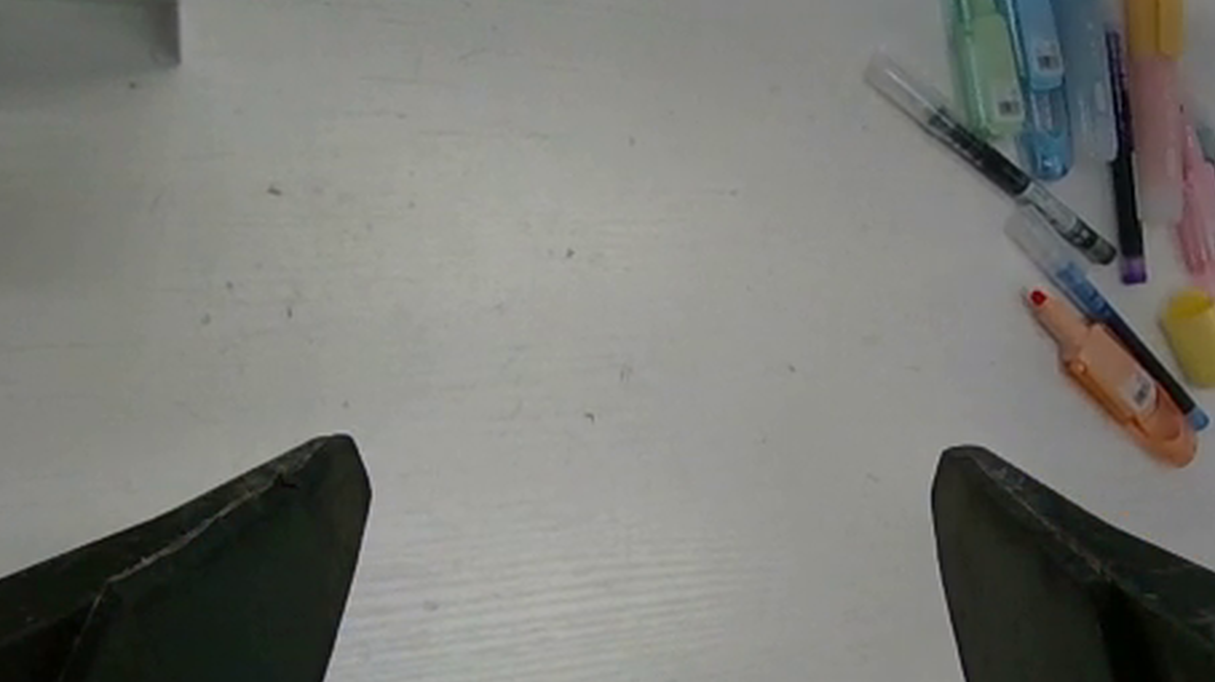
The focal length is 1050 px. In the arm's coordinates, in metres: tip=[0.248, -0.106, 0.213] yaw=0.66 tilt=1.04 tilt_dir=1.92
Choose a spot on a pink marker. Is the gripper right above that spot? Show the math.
Pink marker: pixel (1162, 175)
Spot straight below the gripper: (368, 449)
Offset right in the picture ≈ 0.335 m
Offset up in the picture ≈ 0.121 m
Picture right, in the arm's axes = (cos(yaw), sin(yaw)) = (cos(0.66), sin(0.66)) = (0.790, 0.613)
Picture up, in the arm's axes = (-sin(yaw), cos(yaw)) = (-0.613, 0.790)
Move = offset right · picture right + offset up · picture up = 0.335 · (0.790, 0.613) + 0.121 · (-0.613, 0.790) = (0.190, 0.301) m
Target = tip + move = (0.248, -0.106) + (0.190, 0.301) = (0.438, 0.195) m
Length of the move = √(0.190² + 0.301²) = 0.356 m
Lined up (within 0.02 m)? 0.356 ≥ 0.02, so no
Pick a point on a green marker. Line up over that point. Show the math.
Green marker: pixel (980, 36)
Spot straight below the gripper: (368, 449)
Offset right in the picture ≈ 0.229 m
Offset up in the picture ≈ 0.165 m
Picture right, in the arm's axes = (cos(yaw), sin(yaw)) = (cos(0.66), sin(0.66)) = (0.790, 0.613)
Picture up, in the arm's axes = (-sin(yaw), cos(yaw)) = (-0.613, 0.790)
Move = offset right · picture right + offset up · picture up = 0.229 · (0.790, 0.613) + 0.165 · (-0.613, 0.790) = (0.080, 0.271) m
Target = tip + move = (0.248, -0.106) + (0.080, 0.271) = (0.328, 0.165) m
Length of the move = √(0.080² + 0.271²) = 0.283 m
Lined up before the move (within 0.02 m)? 0.283 ≥ 0.02, so no
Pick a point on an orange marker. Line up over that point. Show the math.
Orange marker: pixel (1119, 381)
Spot straight below the gripper: (368, 449)
Offset right in the picture ≈ 0.309 m
Offset up in the picture ≈ 0.029 m
Picture right, in the arm's axes = (cos(yaw), sin(yaw)) = (cos(0.66), sin(0.66)) = (0.790, 0.613)
Picture up, in the arm's axes = (-sin(yaw), cos(yaw)) = (-0.613, 0.790)
Move = offset right · picture right + offset up · picture up = 0.309 · (0.790, 0.613) + 0.029 · (-0.613, 0.790) = (0.226, 0.212) m
Target = tip + move = (0.248, -0.106) + (0.226, 0.212) = (0.474, 0.106) m
Length of the move = √(0.226² + 0.212²) = 0.310 m
Lined up before the move (within 0.02 m)? 0.310 ≥ 0.02, so no
